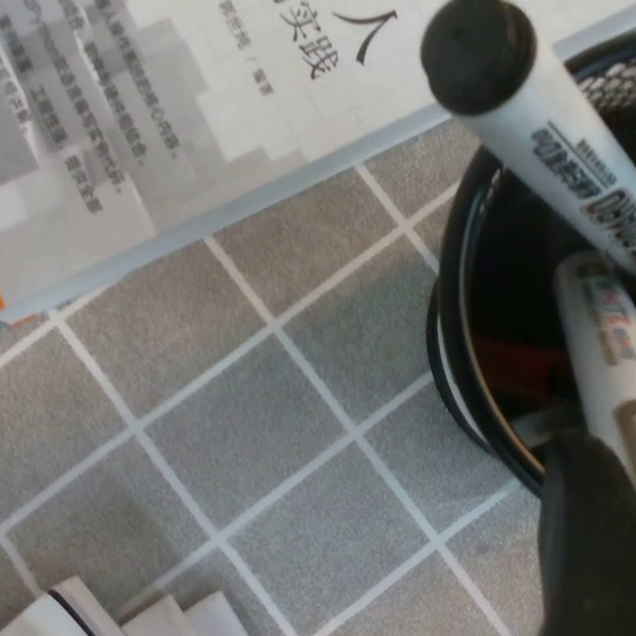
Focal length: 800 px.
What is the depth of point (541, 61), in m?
0.10
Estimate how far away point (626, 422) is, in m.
0.13
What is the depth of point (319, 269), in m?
0.23
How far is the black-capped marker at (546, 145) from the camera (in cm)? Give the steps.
True size ≈ 1.5 cm
Endpoints: (517, 176), (589, 102)
Size in pixels = √((589 − 517)² + (176 − 102)²) = 103 px
Depth = focal length × true size / size in pixels = 800 × 1.5 / 103 = 11.7 cm
